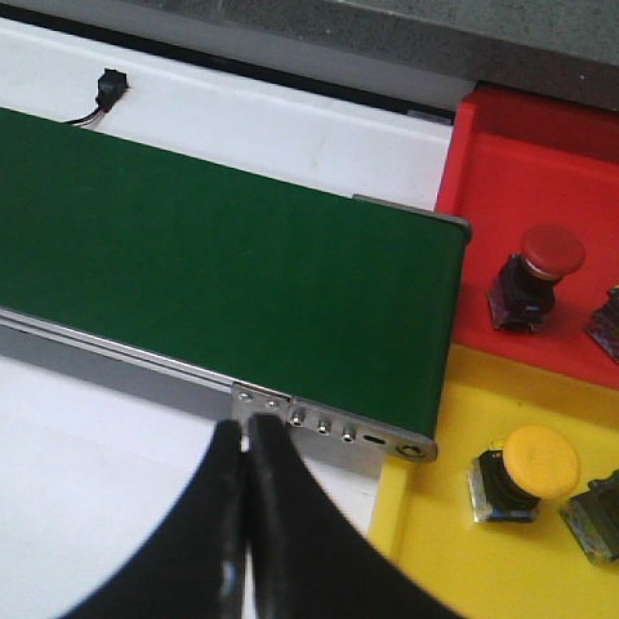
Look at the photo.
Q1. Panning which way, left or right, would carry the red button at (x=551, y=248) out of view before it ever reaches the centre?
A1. Left.

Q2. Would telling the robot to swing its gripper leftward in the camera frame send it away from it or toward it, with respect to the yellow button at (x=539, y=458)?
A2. Away from it.

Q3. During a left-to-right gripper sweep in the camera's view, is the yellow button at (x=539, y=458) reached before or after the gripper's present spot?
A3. After.

